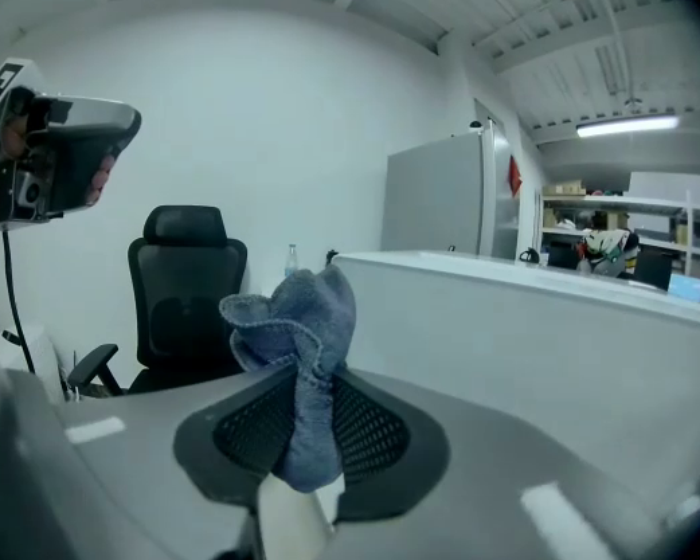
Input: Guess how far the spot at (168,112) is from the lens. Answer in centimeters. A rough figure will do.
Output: 55 cm
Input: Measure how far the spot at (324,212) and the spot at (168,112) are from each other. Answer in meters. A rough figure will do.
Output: 0.97 m
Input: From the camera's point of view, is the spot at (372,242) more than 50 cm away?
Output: yes
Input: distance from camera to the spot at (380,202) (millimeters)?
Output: 1143 mm
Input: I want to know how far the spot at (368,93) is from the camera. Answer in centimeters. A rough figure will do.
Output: 96 cm
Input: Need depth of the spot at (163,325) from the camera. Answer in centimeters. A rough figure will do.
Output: 64 cm
